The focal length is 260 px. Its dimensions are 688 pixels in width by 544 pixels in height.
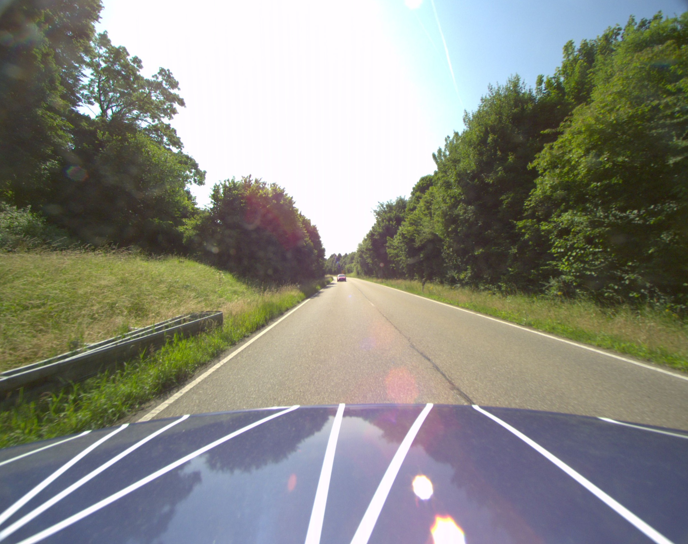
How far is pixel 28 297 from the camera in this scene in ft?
18.6

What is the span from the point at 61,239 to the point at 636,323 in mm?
24501

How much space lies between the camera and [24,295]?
5.64 m

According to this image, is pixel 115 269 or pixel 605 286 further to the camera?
pixel 115 269

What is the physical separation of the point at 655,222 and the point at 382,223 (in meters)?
31.8

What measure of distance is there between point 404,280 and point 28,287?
24417 millimetres

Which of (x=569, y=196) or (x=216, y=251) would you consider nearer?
(x=569, y=196)

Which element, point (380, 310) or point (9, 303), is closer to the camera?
point (9, 303)

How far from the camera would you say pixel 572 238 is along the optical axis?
7345 mm

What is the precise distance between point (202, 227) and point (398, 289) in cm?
1788

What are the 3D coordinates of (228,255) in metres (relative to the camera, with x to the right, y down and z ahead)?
(-9.27, -1.27, 20.67)

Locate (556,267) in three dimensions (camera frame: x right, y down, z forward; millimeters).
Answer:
(6929, -141, 8526)

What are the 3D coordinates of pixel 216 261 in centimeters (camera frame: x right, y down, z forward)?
(-985, -83, 1992)

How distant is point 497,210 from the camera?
1319 cm

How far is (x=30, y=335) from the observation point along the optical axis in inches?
197

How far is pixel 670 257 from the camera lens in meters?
5.69

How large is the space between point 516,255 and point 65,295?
14418 millimetres

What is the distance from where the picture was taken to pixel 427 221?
19.8 m

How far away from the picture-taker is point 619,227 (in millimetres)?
6372

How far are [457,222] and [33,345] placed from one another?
1647cm

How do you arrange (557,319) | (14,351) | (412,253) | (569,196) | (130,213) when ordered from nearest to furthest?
(14,351)
(557,319)
(569,196)
(412,253)
(130,213)

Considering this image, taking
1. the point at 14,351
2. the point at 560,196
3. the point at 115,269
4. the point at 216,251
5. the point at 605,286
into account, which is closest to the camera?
the point at 14,351

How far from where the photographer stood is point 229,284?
15.3m
